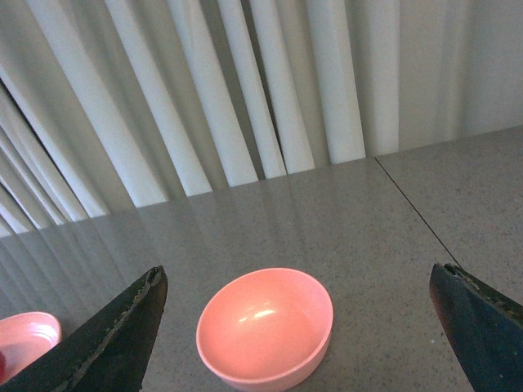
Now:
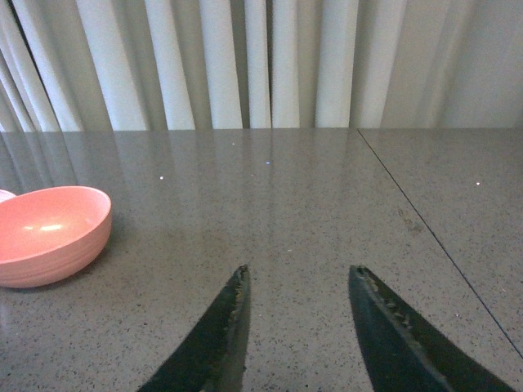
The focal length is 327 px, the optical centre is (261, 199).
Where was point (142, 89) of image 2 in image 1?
[155, 163]
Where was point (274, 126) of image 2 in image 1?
[290, 172]
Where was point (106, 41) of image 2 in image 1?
[113, 130]
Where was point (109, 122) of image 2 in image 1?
[131, 200]
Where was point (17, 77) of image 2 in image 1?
[41, 180]
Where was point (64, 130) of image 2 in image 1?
[91, 216]
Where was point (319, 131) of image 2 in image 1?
[336, 168]
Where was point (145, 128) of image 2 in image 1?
[165, 199]
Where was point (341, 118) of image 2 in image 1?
[355, 149]
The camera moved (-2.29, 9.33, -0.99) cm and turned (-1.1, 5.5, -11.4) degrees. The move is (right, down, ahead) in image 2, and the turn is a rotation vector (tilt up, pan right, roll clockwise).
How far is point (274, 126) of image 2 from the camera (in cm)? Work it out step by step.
Same point in image 1: (290, 172)
Lens distortion: small
Without the rotation = (290, 172) rotated by (1.1, -5.5, 11.4) degrees = (264, 169)
Disparity in y = 169 − 126 = 43 px
Pixels from centre = 169 − 199 = -30 px
Depth = (focal length × move down − pixels from centre × move ahead) ÷ disparity = (327 × 9.33 − (-30) × (-0.99)) ÷ 43 = (3050.91 − 29.7) ÷ 43 = 3021.21 ÷ 43 = 70.3 cm
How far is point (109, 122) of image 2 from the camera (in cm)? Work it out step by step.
Same point in image 1: (131, 200)
Lens distortion: small
Without the rotation = (131, 200) rotated by (1.1, -5.5, 11.4) degrees = (96, 164)
Disparity in y = 164 − 122 = 42 px
Pixels from centre = 164 − 199 = -35 px
Depth = (focal length × move down − pixels from centre × move ahead) ÷ disparity = (327 × 9.33 − (-35) × (-0.99)) ÷ 42 = (3050.91 − 34.65) ÷ 42 = 3016.26 ÷ 42 = 71.8 cm
